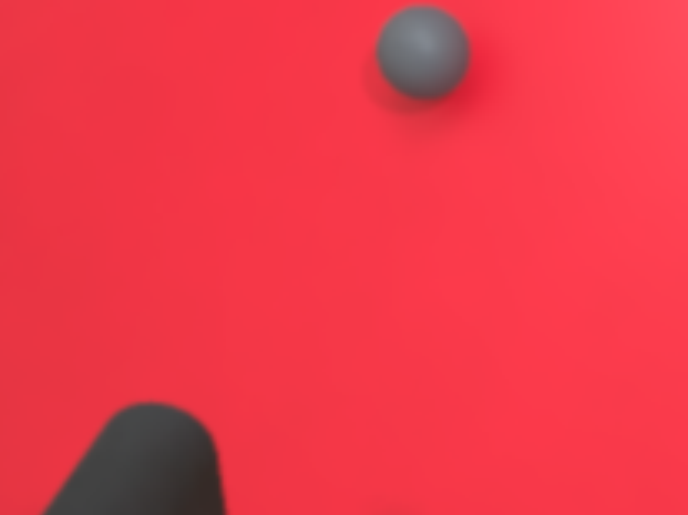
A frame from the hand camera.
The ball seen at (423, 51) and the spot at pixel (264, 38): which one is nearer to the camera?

The ball seen at (423, 51) sits closer.

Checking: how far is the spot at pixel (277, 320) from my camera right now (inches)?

The camera is 20.8 in from the spot at pixel (277, 320).

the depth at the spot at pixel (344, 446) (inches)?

Maybe 19.8 in.

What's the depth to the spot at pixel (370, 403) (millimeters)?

499 mm, roughly.

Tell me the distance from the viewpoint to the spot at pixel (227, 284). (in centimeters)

I'd estimate 54.3 cm.

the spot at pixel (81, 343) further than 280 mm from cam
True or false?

true

